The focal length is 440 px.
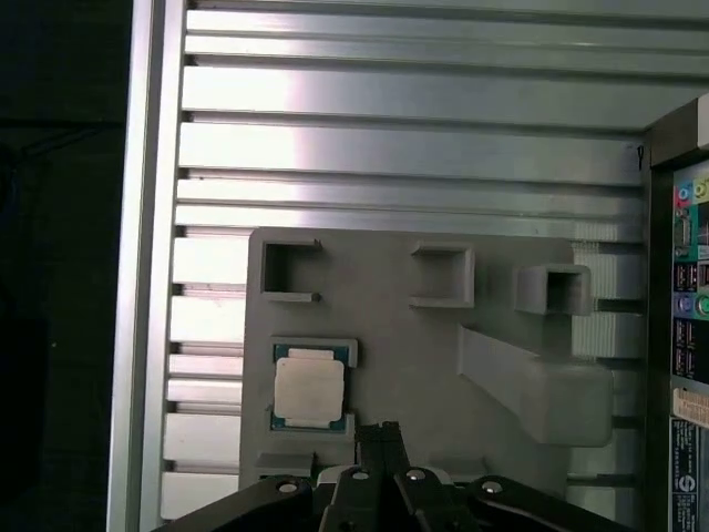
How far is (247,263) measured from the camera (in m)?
0.300

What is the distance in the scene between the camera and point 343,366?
279 mm

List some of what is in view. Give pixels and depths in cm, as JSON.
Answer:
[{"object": "cpu", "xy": [309, 388], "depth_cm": 27.7}]

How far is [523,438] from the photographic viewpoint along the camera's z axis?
291mm

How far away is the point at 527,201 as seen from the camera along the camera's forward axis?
30.3 centimetres

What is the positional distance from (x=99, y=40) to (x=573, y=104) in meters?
1.297

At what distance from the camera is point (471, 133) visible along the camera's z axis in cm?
30.4

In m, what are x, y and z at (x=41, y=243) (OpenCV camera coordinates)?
(-0.814, -0.071, 1.139)

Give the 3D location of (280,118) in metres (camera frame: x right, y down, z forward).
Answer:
(-0.050, -0.106, 0.304)

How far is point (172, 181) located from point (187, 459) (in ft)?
0.624

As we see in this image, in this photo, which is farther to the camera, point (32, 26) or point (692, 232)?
point (32, 26)

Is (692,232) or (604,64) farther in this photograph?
(604,64)

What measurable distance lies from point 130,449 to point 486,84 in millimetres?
350

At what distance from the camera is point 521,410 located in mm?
166

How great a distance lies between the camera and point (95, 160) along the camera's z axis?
1144 millimetres

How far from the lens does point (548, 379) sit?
15.3 centimetres

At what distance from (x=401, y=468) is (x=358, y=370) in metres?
0.169
